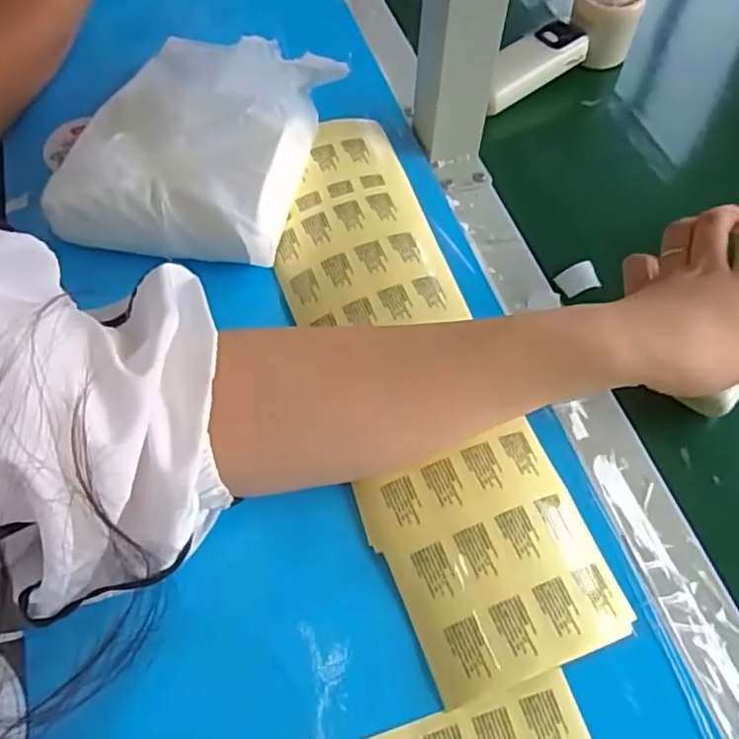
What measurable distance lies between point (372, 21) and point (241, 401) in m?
0.434

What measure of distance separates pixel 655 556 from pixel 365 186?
0.284 metres

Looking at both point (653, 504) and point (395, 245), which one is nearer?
point (653, 504)

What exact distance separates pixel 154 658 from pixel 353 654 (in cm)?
9.2

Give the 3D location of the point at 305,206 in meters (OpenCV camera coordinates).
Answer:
(-0.043, -0.109, 0.431)

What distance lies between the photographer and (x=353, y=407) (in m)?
0.309

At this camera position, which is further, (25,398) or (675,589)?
(675,589)

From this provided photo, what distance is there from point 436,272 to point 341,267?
59 mm

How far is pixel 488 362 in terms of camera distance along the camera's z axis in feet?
1.008

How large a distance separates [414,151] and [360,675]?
13.86 inches

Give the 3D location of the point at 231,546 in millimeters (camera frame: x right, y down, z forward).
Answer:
(-69, 89, 323)

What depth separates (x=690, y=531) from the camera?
13.52 inches

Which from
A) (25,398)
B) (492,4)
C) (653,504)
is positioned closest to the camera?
(25,398)

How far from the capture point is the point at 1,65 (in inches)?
18.42

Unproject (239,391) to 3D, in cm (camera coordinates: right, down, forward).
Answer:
(-6.2, 1.1, 30.5)

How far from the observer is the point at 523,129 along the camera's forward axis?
55.5cm

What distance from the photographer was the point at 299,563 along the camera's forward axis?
0.323 m

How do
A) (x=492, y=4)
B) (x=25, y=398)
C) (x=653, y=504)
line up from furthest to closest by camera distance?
(x=492, y=4) > (x=653, y=504) > (x=25, y=398)

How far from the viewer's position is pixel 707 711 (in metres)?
0.293

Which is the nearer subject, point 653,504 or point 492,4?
point 653,504

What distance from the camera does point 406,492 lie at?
32.8cm

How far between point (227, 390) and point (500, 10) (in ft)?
0.960

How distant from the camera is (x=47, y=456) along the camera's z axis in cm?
22.5
